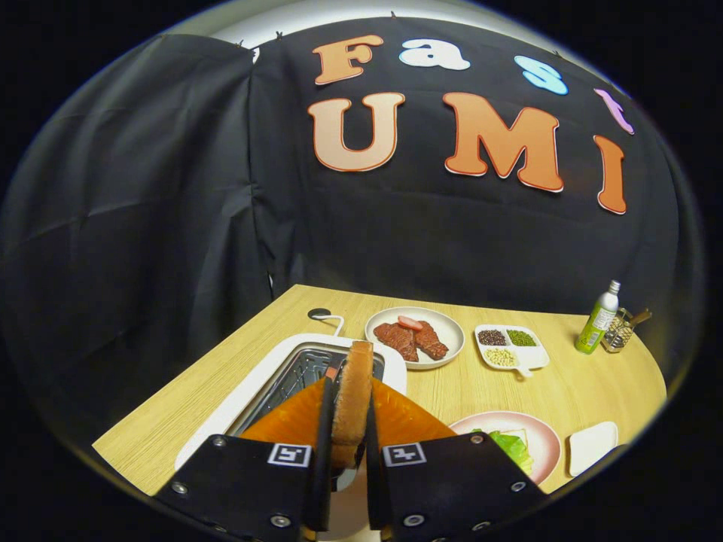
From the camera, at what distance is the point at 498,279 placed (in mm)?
685

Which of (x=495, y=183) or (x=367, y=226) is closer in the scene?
(x=495, y=183)

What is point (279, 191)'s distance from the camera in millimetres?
826

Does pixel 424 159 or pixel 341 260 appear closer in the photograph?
pixel 424 159

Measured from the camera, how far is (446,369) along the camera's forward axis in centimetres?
40.3

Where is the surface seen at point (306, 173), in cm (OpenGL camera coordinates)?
(-18.4, 39.0, -78.1)

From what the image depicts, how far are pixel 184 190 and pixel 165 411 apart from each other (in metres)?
0.675

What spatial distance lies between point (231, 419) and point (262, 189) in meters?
0.865

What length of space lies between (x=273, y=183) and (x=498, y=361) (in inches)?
35.95

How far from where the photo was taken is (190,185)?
1.903ft

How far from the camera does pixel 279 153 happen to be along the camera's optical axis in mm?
772

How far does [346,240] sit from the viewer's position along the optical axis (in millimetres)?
824

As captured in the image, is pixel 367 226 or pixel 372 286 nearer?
pixel 367 226

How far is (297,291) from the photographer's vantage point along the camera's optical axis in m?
0.708

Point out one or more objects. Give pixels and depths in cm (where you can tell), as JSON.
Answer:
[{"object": "toaster", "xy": [252, 391], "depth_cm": 15.3}, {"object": "greens", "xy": [510, 446]}, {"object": "bread slice", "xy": [354, 391]}]

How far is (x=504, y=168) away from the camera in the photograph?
563 mm

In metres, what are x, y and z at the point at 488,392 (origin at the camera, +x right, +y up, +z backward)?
(0.222, -0.234, -0.333)

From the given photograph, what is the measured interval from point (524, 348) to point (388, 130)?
0.756m
